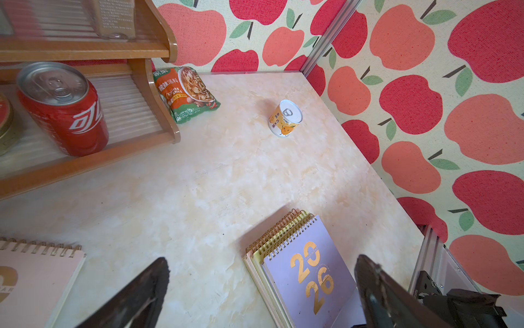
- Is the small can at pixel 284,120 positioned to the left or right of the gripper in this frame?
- The side of the gripper that the small can at pixel 284,120 is on is the right.
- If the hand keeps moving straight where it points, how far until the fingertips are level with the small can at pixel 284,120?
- The gripper's remaining advance to be level with the small can at pixel 284,120 is 15.6 inches.
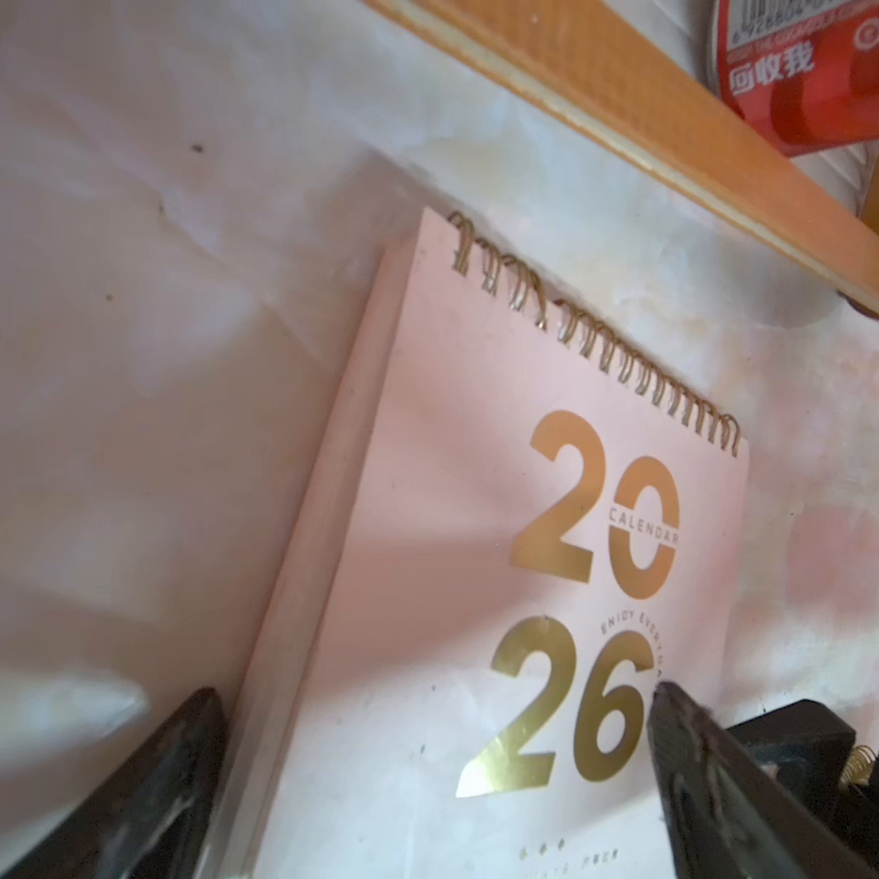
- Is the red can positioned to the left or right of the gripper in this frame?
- The side of the gripper that the red can is on is the right.
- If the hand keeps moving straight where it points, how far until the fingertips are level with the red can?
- The gripper's remaining advance to be level with the red can is 3.4 inches.
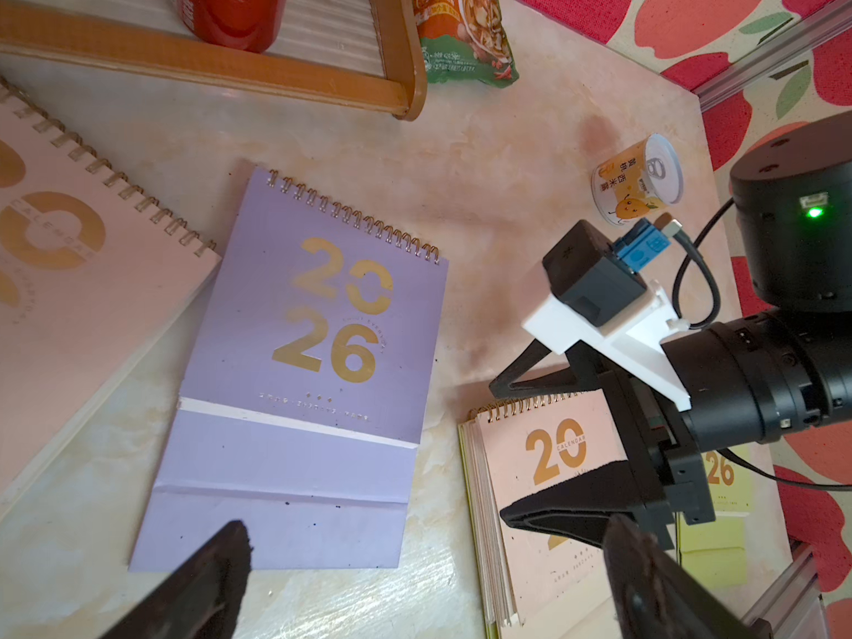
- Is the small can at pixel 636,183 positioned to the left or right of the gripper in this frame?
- The side of the gripper that the small can at pixel 636,183 is on is the right.
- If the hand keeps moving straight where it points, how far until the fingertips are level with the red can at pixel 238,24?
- The gripper's remaining advance to be level with the red can at pixel 238,24 is 8.0 inches.
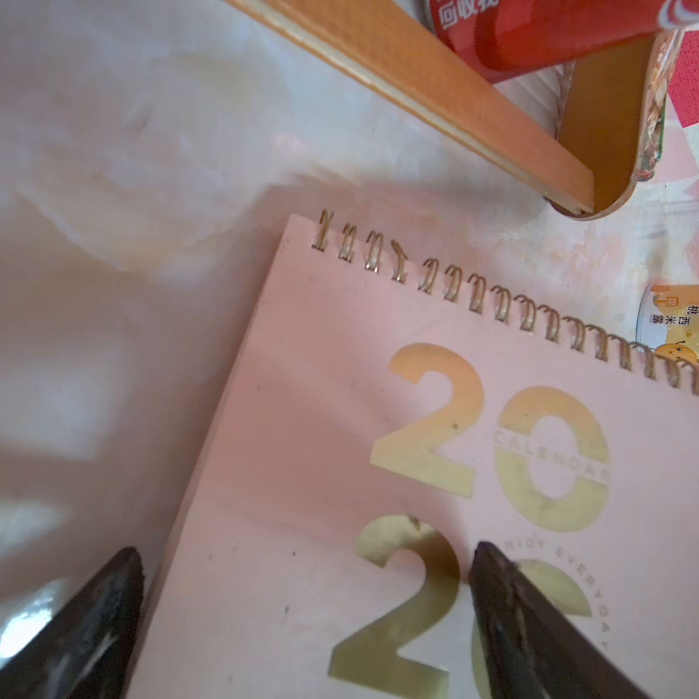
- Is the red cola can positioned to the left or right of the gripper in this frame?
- The side of the gripper that the red cola can is on is the right.
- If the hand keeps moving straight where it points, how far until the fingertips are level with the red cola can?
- The gripper's remaining advance to be level with the red cola can is 3.8 inches.
